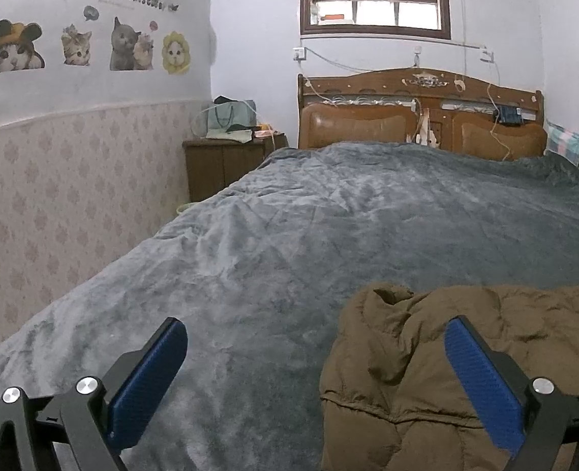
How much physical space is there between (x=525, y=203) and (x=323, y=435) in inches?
43.79

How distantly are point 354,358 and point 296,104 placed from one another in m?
2.192

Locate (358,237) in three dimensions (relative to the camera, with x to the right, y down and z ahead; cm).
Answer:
(15.0, 0.4, 67.2)

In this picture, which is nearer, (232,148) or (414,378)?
(414,378)

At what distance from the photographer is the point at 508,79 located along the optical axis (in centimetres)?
158.9

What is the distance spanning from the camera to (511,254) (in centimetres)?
57.2

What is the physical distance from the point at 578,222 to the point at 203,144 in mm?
2145

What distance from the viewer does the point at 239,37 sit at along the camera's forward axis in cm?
209.0

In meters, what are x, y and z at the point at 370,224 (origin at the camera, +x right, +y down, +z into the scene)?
(0.195, -0.027, 0.745)

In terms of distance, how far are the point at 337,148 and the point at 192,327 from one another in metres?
1.414

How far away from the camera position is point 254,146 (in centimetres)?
192.0

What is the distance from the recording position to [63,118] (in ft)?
3.590

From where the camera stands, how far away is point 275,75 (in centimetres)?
212.1

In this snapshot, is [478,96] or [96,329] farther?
[478,96]

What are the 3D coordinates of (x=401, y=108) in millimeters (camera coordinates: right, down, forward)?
(717, -836, 1839)

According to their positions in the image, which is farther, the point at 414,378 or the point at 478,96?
the point at 478,96

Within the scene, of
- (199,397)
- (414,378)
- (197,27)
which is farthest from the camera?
(197,27)

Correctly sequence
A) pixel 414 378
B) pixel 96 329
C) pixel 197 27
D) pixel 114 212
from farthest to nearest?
pixel 197 27
pixel 114 212
pixel 96 329
pixel 414 378

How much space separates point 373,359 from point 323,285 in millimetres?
278

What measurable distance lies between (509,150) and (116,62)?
2.380 metres

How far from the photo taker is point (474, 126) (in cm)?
168.1

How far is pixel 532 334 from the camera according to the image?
21.3cm

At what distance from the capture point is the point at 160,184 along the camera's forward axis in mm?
1921
